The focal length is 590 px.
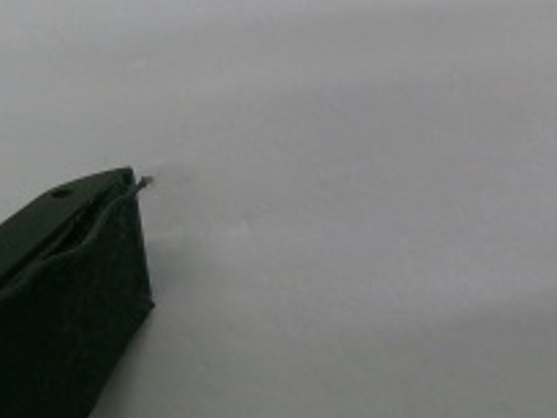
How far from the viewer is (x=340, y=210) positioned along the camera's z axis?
0.334 feet

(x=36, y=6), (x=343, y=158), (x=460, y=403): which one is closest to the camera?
(x=460, y=403)

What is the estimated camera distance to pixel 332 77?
112 millimetres

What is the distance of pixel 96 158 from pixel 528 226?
0.256 ft

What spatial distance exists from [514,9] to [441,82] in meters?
0.024

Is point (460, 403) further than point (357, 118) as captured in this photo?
No

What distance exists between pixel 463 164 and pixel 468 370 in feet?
0.118

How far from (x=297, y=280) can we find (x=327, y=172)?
0.066 feet

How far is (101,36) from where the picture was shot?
0.125 m

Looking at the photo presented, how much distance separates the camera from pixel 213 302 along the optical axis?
10.0 cm

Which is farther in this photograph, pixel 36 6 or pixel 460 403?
pixel 36 6

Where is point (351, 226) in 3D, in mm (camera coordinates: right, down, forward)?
(13, 3, 100)

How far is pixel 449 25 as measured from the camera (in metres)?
0.113

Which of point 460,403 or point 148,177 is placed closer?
point 460,403

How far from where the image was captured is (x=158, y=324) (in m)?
0.094

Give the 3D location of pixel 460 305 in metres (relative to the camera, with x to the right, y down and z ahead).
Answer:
(0.029, 0.015, 0.091)

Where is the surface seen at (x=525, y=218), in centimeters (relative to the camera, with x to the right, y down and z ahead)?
(4.2, 0.2, 9.5)

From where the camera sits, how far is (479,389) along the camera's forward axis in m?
0.084

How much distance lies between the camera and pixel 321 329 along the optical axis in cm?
9.5

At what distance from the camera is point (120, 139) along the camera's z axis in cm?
11.5

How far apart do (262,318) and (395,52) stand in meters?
0.056

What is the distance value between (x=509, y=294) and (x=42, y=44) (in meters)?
0.102

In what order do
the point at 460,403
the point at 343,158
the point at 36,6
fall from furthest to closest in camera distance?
the point at 36,6 → the point at 343,158 → the point at 460,403
